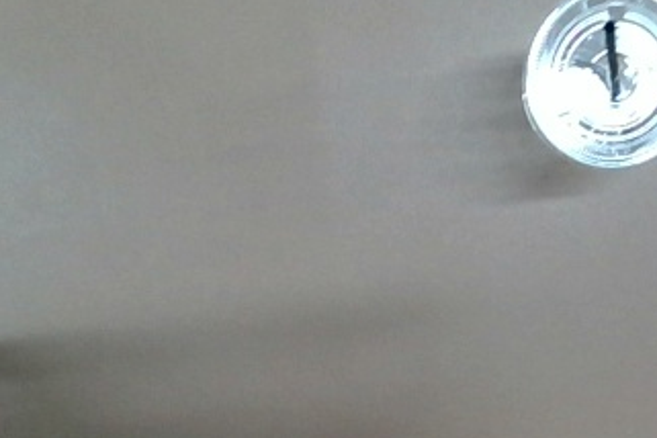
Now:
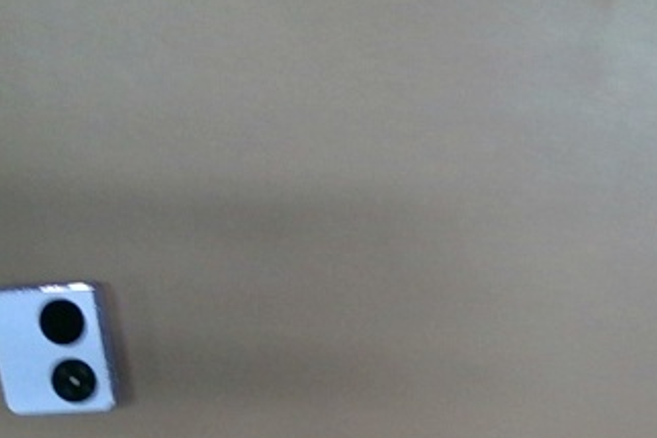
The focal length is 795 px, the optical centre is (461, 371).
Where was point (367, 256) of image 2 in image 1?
[159, 281]
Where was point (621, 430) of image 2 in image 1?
[406, 394]
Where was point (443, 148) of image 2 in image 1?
[202, 180]
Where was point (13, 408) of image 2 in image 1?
out of view
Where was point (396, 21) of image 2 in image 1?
[142, 84]
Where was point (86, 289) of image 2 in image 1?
out of view
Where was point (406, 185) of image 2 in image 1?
[179, 215]
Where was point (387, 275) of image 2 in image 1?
[180, 293]
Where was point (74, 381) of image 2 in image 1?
out of view
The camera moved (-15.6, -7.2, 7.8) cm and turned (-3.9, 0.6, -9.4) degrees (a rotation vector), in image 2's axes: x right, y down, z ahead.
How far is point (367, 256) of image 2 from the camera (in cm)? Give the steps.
Match in image 1: (159, 281)
Lens distortion: small
Without the rotation = (159, 281) rotated by (3.9, -0.6, 9.4) degrees = (169, 176)
Disparity in x = 169 - 367 = -198 px
Pixels from centre = 169 - 461 = -292 px
Depth = (focal length * move right - pixels from centre * move ahead) / disparity = (795 * (-15.6) - (-292) * 7.8) / (-198) = (-12402 - (-2277.6)) / (-198) = -10124.4 / (-198) = 51.1 cm
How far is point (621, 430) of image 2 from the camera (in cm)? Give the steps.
Match in image 1: (406, 394)
Lens distortion: small
Without the rotation = (406, 394) rotated by (3.9, -0.6, 9.4) degrees = (399, 330)
Disparity in x = 399 - 621 = -222 px
Pixels from centre = 399 - 461 = -62 px
Depth = (focal length * move right - pixels from centre * move ahead) / disparity = (795 * (-15.6) - (-62) * 7.8) / (-222) = (-12402 - (-483.6)) / (-222) = -11918.4 / (-222) = 53.7 cm
